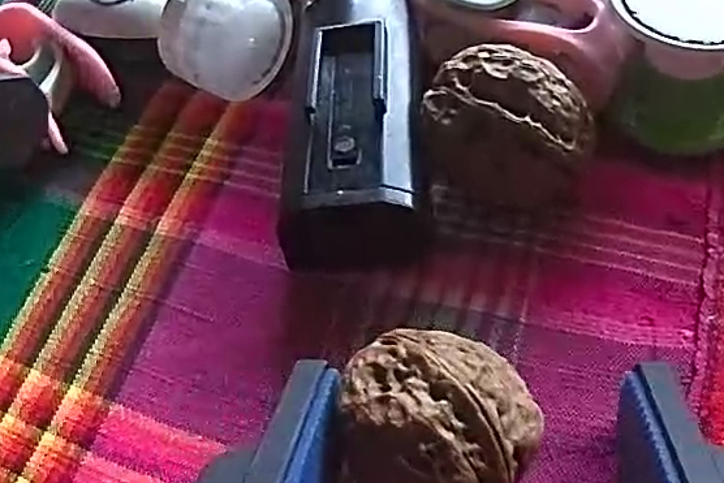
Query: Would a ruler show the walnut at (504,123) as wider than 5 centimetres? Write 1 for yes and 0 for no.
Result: 0
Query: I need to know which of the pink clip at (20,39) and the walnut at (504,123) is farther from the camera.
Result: pink clip
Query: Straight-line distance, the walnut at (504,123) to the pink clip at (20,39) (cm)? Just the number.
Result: 12.3
